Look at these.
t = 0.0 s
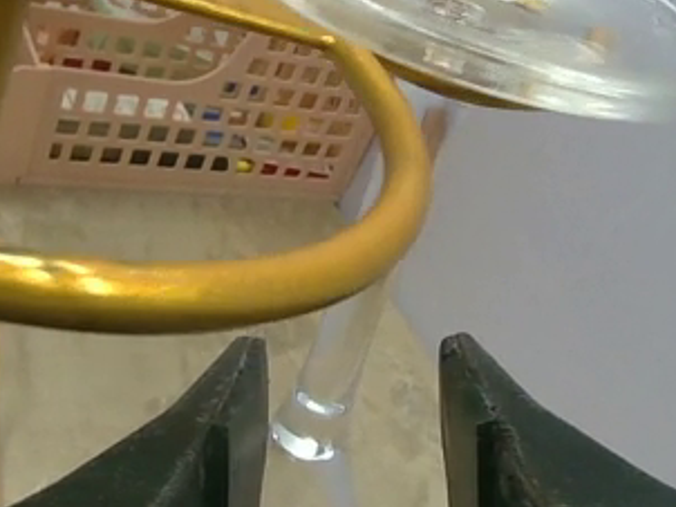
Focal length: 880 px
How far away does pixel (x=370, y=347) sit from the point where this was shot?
Looking through the camera, pixel (x=370, y=347) is about 59.7 cm away.
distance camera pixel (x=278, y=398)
Pixel (x=278, y=398) is at a depth of 52.5 cm.
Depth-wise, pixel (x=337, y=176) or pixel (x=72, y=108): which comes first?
The nearer to the camera, of pixel (x=337, y=176) and pixel (x=72, y=108), is pixel (x=72, y=108).
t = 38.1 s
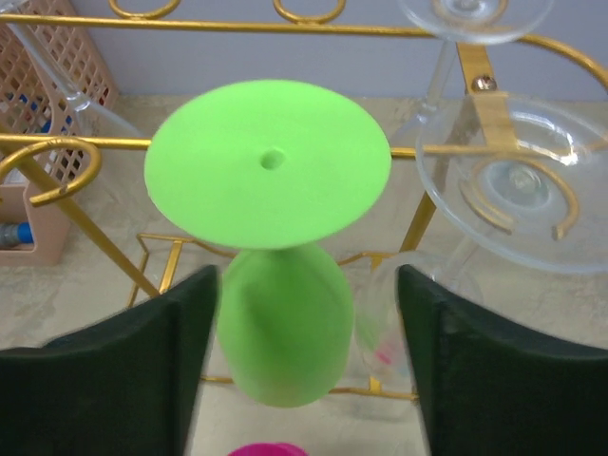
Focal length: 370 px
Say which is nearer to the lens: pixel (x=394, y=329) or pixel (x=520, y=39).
Of pixel (x=394, y=329) and pixel (x=520, y=39), the one in front from the camera's view is pixel (x=520, y=39).
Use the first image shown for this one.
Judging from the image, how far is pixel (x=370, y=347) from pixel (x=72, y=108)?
Pixel (x=72, y=108) lies at a distance from pixel (x=370, y=347) of about 24.7 cm.
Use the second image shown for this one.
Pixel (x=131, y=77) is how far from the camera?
Measured from the camera, pixel (x=131, y=77) is 60.0 cm away.
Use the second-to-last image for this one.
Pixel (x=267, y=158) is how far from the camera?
The range from the camera to pixel (x=267, y=158) is 66.0 cm.
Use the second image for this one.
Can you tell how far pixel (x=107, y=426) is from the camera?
The estimated depth of pixel (x=107, y=426) from the camera is 7.1 cm.
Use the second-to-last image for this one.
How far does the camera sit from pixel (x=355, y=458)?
Looking through the camera, pixel (x=355, y=458) is about 51.3 cm away.
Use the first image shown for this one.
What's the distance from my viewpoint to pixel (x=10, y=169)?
The camera depth at pixel (x=10, y=169) is 57.2 cm.
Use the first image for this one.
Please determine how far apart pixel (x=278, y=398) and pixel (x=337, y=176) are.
The vector from pixel (x=278, y=398) to pixel (x=337, y=176) has a length of 23.4 cm.
